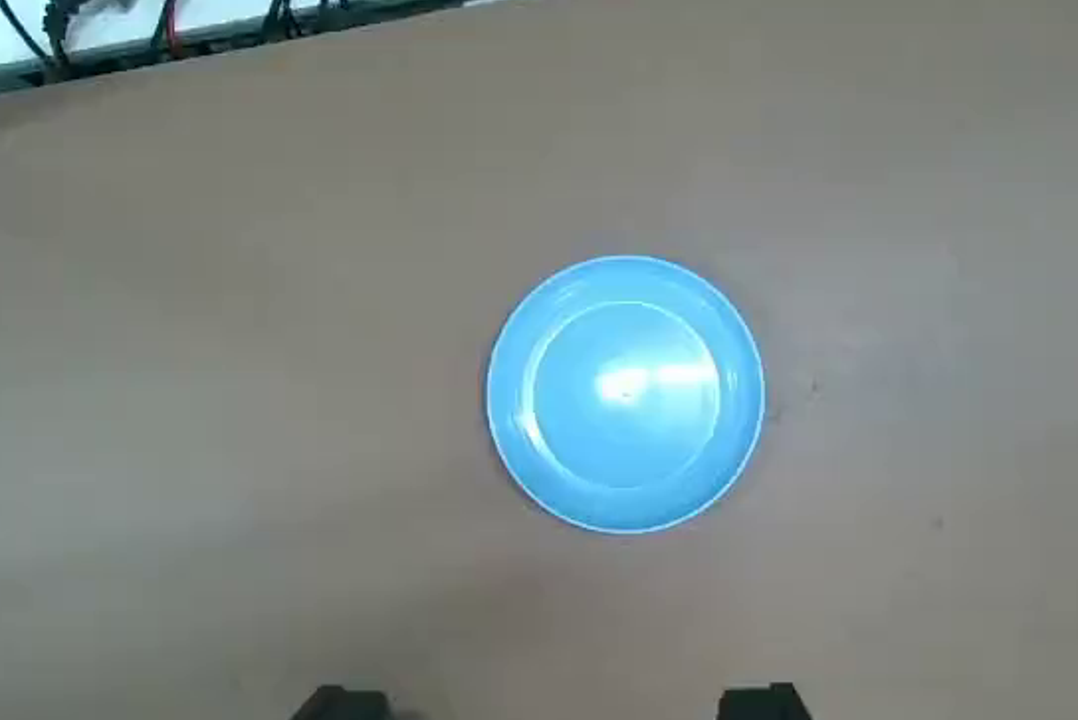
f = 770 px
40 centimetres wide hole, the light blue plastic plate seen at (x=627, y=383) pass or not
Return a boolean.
true

